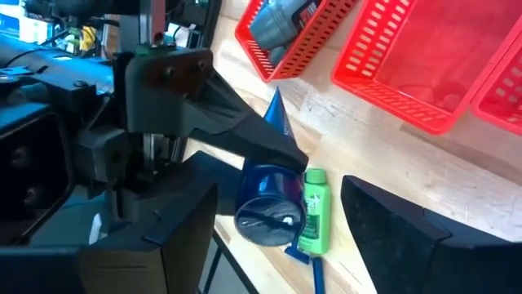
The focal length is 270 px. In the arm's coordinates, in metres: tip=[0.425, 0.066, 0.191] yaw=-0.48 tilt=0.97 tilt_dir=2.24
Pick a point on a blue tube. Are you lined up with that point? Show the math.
Blue tube: pixel (271, 211)
Spot straight below the gripper: (284, 190)
Error right in the image ≈ 0.000 m
Error up in the image ≈ -0.008 m
Image right, in the arm's axes = (cos(yaw), sin(yaw)) = (cos(-0.48), sin(-0.48)) = (0.887, -0.462)
Image up, in the arm's axes = (-sin(yaw), cos(yaw)) = (0.462, 0.887)
Move = error right × image right + error up × image up = 0.000 × (0.887, -0.462) + (-0.008) × (0.462, 0.887) = (-0.004, -0.007) m
New position = tip + move = (0.425, 0.066) + (-0.004, -0.007) = (0.421, 0.059) m
Distance to move = √((-0.004)² + (-0.007)²) = 0.008 m
Lined up (within 0.02 m)? 0.008 < 0.02, so yes
